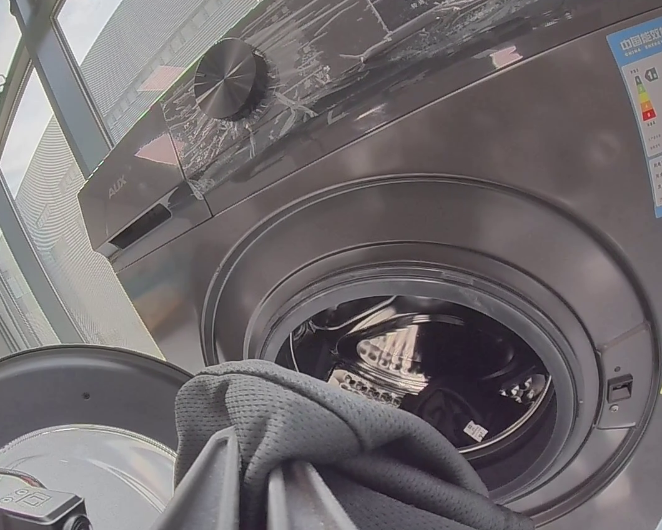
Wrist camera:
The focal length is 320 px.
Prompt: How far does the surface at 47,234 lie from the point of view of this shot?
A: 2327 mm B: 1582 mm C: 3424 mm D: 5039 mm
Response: B

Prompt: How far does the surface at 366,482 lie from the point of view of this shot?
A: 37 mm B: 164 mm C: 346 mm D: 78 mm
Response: D

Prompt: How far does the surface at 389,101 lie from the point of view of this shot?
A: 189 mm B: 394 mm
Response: A

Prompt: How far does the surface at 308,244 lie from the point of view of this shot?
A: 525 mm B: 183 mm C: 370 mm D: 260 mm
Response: D

